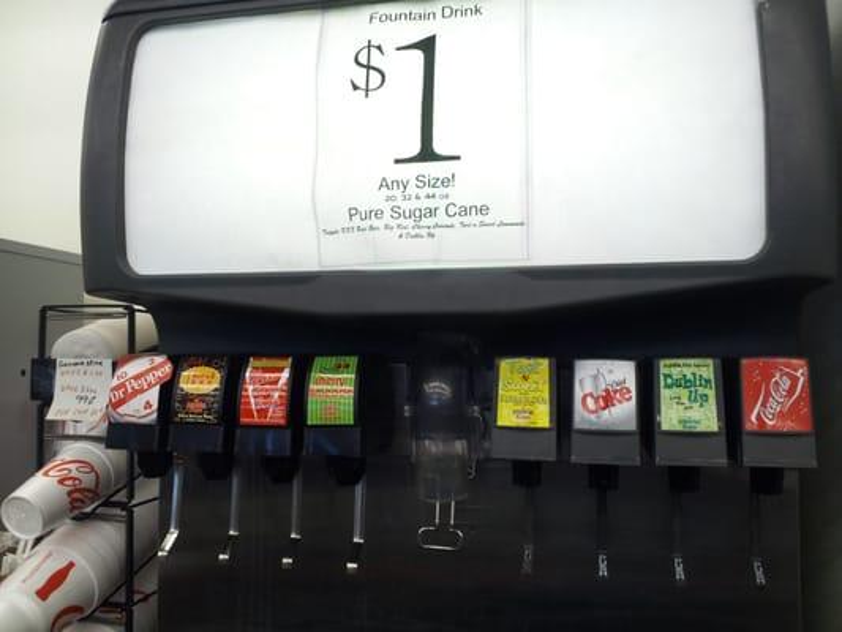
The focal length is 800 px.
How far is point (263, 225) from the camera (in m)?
0.819
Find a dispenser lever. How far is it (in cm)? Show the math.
Pixel: (174, 509)
Endpoints: (165, 556), (182, 462)
Size in pixels = √((182 - 165)² + (556 - 462)²) = 96 px
True size ≈ 10.9 cm
Distance = focal length · true size / size in pixels = 800 · 10.9 / 96 = 90.8 cm
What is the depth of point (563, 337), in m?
0.857
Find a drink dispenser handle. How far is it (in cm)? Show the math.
Pixel: (755, 517)
Endpoints: (755, 585), (765, 468)
Size in pixels = √((765 - 755)² + (585 - 468)²) = 117 px
True size ≈ 11.5 cm
Distance = focal length · true size / size in pixels = 800 · 11.5 / 117 = 78.6 cm
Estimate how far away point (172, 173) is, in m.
0.837
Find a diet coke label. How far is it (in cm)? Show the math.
Pixel: (605, 395)
Endpoints: (602, 361), (607, 430)
Size in pixels = √((607 - 602)² + (430 - 361)²) = 69 px
True size ≈ 6.6 cm
Distance = focal length · true size / size in pixels = 800 · 6.6 / 69 = 76.5 cm
